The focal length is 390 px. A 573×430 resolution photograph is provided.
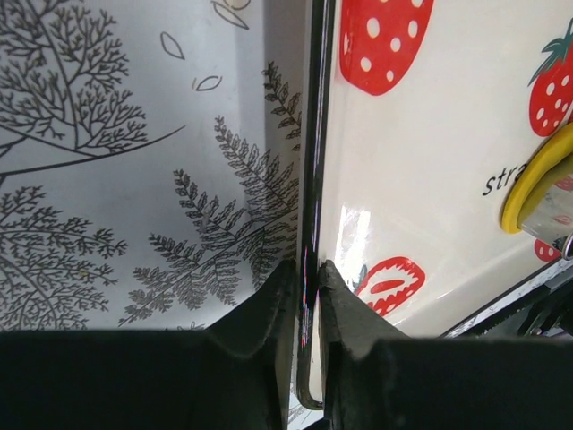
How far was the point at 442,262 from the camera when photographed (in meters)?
0.217

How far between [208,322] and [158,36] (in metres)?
0.098

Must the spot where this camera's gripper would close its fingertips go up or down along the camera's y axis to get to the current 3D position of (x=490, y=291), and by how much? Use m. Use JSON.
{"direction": "down", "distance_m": 0.040}

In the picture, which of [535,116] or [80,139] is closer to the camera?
[80,139]

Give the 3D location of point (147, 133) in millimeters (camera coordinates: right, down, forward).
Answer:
(-34, -20, 96)

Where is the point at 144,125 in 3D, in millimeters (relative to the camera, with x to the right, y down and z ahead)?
(-34, -21, 95)

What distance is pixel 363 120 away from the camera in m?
0.128

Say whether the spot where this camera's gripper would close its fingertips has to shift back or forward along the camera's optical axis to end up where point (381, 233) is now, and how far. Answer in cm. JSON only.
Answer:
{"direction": "forward", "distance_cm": 2.0}

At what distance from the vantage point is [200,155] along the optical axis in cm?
10.6

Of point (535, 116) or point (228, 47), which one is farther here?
point (535, 116)

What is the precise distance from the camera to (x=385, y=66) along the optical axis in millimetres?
120

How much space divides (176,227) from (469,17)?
0.120 metres

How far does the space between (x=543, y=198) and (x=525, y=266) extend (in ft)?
0.383

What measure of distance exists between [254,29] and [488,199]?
0.167m

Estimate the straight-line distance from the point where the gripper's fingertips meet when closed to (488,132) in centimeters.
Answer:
10.6

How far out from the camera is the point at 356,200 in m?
0.147

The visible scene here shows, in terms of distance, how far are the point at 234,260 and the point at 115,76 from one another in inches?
2.70

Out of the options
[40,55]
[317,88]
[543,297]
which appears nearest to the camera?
[40,55]

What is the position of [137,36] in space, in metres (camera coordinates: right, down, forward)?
(-0.032, -0.038, 0.084)

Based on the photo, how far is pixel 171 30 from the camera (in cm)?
8.7

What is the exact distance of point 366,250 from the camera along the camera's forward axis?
16.9 centimetres

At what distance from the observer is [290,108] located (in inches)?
4.45

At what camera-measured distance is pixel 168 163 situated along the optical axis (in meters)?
0.103

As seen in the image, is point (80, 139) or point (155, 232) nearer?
point (80, 139)

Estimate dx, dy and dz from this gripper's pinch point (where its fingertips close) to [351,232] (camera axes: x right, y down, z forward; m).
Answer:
(0.020, -0.013, 0.007)

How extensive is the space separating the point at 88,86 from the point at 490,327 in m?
0.377

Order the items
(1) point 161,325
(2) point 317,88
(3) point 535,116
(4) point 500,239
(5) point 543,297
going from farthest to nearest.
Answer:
(5) point 543,297, (4) point 500,239, (3) point 535,116, (1) point 161,325, (2) point 317,88
